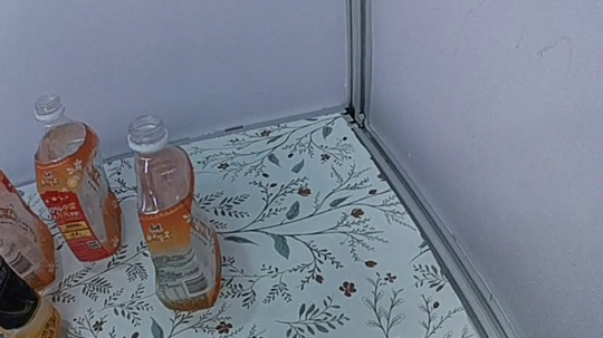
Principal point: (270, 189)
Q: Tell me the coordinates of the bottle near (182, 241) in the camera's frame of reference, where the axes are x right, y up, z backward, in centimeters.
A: (-6.5, -3.9, -27.8)
